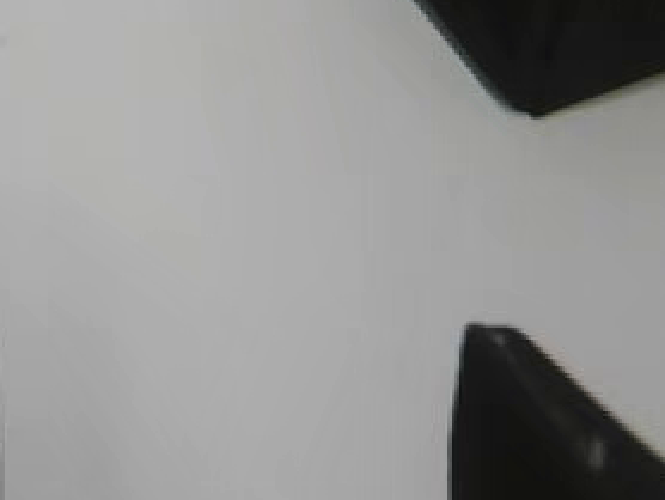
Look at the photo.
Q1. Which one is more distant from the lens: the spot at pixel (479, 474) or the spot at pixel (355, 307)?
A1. The spot at pixel (355, 307).

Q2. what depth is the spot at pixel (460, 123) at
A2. Roughly 44.1 centimeters.

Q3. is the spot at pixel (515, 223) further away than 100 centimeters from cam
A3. No.

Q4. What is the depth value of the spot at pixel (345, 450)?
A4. Roughly 36.1 centimeters.

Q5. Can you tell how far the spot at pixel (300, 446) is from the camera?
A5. Roughly 36.0 centimeters.

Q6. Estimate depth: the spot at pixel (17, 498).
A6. Roughly 33.6 centimeters.

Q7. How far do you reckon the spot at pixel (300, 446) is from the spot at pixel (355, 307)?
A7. Roughly 5.2 centimeters.

